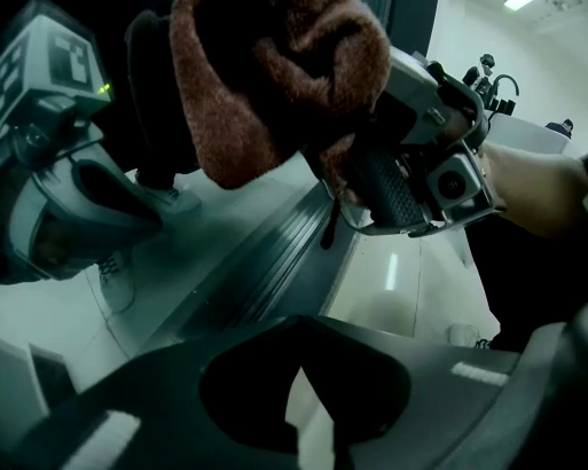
The distance between the lens and point (334, 265) is 31.5 centimeters.
The distance between the lens and point (171, 306) is 35.9 centimeters.
The distance between the lens and point (149, 310) is 34.5 centimeters.
The distance between the lens and point (217, 214) is 58.3 centimeters.
The distance between the lens and point (276, 203) is 64.6 centimeters.
